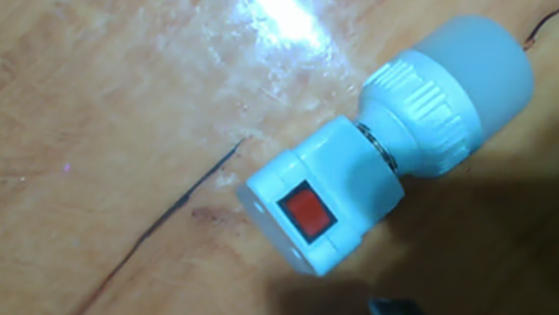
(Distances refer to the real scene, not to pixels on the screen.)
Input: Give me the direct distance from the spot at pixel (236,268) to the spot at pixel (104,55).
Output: 115 mm
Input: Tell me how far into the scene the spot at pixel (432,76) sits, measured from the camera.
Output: 253 mm
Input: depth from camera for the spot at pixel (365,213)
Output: 243 mm
